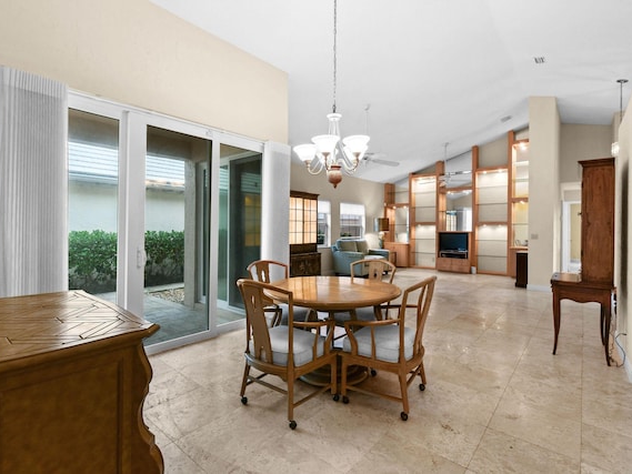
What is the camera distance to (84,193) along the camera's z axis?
2.93 m

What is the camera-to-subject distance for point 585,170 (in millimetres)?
3314

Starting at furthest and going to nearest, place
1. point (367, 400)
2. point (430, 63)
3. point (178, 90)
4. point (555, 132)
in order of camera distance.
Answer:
point (555, 132) → point (430, 63) → point (178, 90) → point (367, 400)

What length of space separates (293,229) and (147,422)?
527cm

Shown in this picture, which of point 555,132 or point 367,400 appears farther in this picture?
point 555,132

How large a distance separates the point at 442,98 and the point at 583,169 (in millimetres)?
3488

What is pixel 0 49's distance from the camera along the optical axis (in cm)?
237

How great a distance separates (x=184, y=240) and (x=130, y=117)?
132 cm

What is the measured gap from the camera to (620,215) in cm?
340

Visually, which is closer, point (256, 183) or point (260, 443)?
point (260, 443)

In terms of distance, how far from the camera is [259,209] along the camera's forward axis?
4.51 m

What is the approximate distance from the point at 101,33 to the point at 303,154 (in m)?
2.01

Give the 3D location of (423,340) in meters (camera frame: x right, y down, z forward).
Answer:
(1.20, 1.16, 3.82)

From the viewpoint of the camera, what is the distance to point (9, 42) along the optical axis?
7.88ft

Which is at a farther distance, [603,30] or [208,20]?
[603,30]

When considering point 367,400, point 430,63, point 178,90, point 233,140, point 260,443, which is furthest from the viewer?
point 430,63

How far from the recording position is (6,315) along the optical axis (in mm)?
1201

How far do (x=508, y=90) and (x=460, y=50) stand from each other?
2400 mm

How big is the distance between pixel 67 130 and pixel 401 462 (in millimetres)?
3282

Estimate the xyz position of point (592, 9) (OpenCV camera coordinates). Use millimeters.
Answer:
(3127, -2579, 3913)

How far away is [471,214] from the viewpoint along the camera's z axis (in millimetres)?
9599

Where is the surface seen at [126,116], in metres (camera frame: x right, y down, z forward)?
(-1.76, -1.12, 3.10)

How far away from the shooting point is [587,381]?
9.34ft
